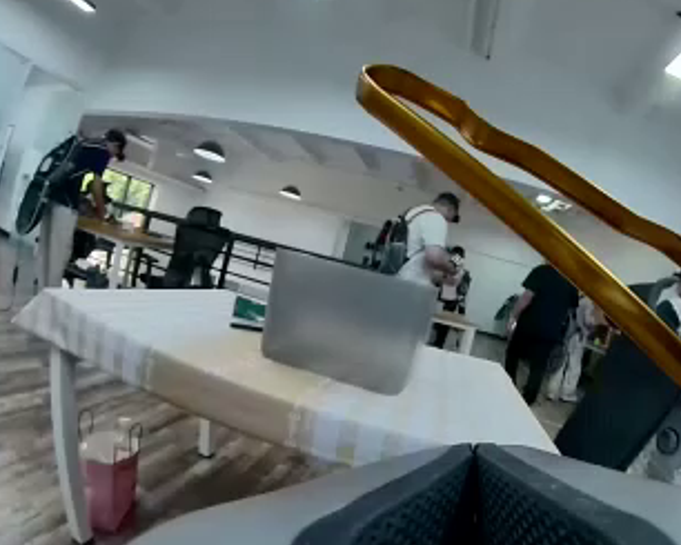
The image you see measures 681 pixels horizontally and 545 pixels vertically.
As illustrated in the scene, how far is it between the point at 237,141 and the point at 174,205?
1835mm

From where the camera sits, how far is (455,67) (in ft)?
11.629

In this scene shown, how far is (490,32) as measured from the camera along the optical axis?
9.718ft

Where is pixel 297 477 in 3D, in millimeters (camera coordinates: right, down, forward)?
(-273, 1012, 1613)

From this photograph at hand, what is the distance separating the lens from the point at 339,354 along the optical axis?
81.3cm

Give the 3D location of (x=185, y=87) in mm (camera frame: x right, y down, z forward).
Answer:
(-2354, -2570, 4716)

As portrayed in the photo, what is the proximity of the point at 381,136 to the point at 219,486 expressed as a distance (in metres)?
3.692

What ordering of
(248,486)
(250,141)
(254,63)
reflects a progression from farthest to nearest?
(250,141), (254,63), (248,486)

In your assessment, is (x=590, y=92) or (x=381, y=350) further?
(x=590, y=92)

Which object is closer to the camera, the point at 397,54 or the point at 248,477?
the point at 248,477

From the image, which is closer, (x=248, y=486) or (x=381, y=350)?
(x=381, y=350)

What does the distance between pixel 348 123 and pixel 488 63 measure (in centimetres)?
184.4

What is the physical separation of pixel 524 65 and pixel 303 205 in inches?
170.50

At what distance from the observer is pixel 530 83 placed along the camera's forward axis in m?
3.271

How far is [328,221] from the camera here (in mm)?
6266

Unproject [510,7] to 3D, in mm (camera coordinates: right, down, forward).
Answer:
(1469, -2751, 2611)

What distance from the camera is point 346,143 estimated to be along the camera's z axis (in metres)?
4.089

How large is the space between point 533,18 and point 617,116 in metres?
1.637

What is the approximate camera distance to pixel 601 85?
2911mm

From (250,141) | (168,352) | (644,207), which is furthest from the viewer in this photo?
(250,141)

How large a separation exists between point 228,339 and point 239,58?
187.07 inches

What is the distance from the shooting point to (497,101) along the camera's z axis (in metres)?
3.428

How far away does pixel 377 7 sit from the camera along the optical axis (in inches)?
142.21
